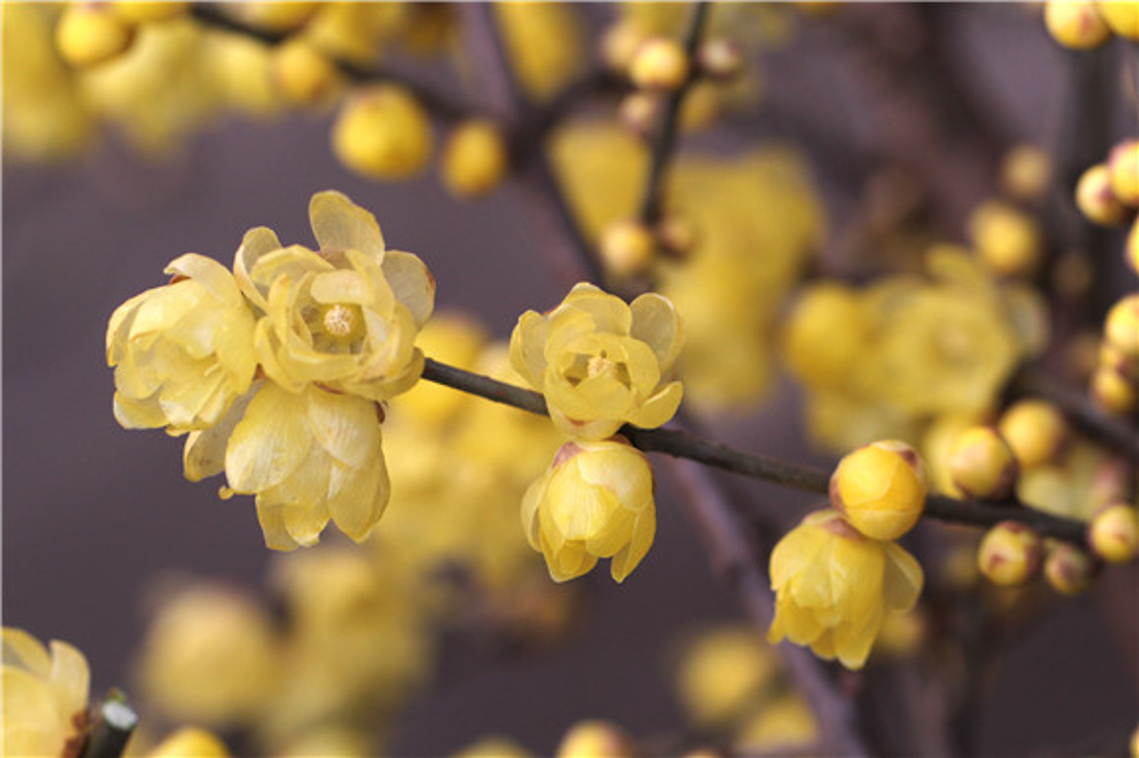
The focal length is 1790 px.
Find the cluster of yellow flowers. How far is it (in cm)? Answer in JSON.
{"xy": [279, 366], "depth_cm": 18.6}
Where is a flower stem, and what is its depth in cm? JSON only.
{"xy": [753, 464], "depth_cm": 19.3}
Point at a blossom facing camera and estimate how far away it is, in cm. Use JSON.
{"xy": [336, 305], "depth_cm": 19.7}
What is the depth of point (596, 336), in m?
0.190
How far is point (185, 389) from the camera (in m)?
0.190
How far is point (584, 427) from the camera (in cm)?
19.1
